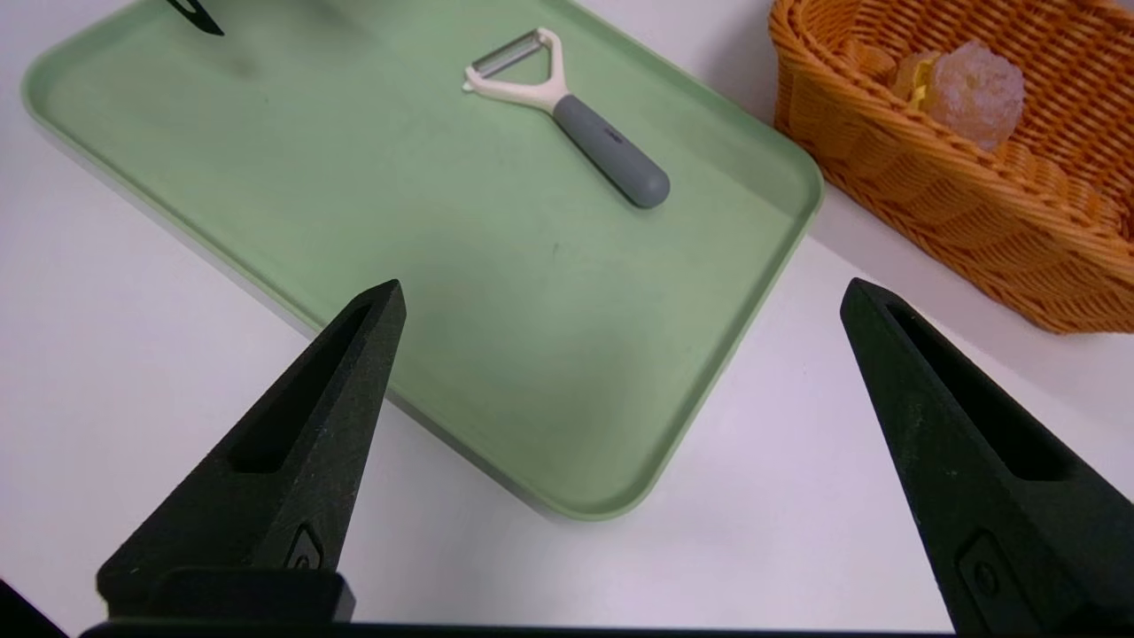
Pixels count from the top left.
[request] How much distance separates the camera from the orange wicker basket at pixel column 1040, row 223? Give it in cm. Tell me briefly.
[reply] 27.1 cm.
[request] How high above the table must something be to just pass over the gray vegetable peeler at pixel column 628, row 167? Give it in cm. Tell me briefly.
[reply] Its top is 2.4 cm up.
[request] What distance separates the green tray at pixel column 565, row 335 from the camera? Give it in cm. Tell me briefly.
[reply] It's about 29.4 cm away.
